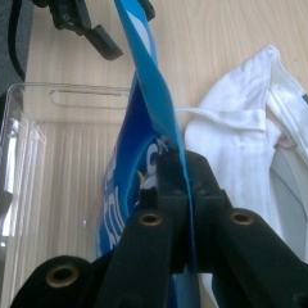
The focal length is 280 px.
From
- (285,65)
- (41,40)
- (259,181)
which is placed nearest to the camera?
(259,181)

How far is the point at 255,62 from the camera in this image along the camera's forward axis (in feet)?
1.142

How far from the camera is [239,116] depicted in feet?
1.016

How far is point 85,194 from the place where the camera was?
0.325 meters

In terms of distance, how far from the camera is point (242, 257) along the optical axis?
5.9 cm

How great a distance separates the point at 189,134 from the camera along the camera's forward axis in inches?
12.60

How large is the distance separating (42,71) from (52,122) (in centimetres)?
7.4

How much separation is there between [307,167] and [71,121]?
0.291 metres

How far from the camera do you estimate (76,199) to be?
0.321 meters

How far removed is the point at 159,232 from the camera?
0.216ft

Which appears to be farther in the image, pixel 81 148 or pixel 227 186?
pixel 81 148

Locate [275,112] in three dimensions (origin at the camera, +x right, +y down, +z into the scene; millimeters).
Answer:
(145, -50, 333)

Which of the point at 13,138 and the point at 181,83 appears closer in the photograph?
the point at 13,138

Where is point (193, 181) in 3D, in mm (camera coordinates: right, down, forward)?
(12, 9, 89)

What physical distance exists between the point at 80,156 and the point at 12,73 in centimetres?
93.0

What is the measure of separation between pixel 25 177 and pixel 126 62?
202 millimetres

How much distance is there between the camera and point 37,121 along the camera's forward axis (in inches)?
13.46
